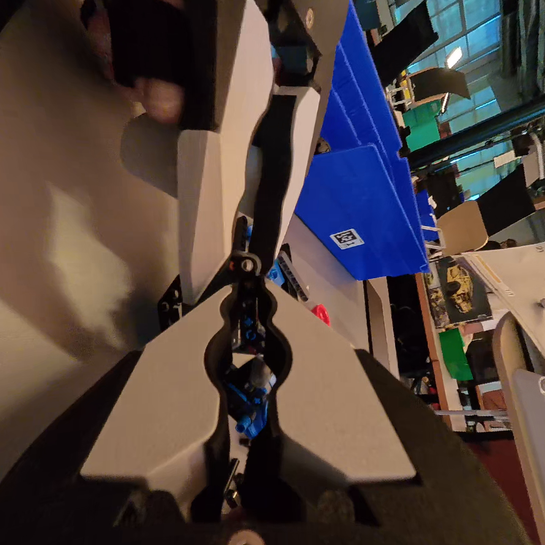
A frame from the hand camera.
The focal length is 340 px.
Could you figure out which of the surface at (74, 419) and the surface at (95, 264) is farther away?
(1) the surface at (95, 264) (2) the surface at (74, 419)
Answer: 1
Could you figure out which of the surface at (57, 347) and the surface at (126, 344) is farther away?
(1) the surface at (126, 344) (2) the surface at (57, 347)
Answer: 1
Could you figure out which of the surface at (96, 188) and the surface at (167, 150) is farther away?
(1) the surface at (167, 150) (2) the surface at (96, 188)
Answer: 2
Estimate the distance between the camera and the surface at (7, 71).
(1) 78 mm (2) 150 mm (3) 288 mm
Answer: 2
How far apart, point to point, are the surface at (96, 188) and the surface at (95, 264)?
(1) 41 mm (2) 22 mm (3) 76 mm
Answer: 1
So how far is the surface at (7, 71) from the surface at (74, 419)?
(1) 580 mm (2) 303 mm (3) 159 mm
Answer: 3
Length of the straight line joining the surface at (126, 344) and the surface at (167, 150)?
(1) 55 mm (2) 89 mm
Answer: 2
